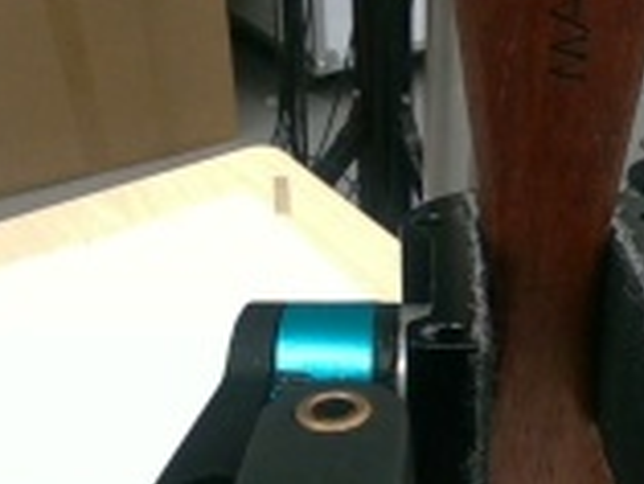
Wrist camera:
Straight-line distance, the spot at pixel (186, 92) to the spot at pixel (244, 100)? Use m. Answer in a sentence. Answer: As the crow flies, the spot at pixel (186, 92) to the spot at pixel (244, 100) is 0.27 metres.
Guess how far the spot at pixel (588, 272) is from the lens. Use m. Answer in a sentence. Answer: Measured from the camera, the spot at pixel (588, 272) is 0.09 metres away.
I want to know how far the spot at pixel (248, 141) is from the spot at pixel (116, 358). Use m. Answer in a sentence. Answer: As the crow flies, the spot at pixel (248, 141) to the spot at pixel (116, 358) is 1.71 metres.
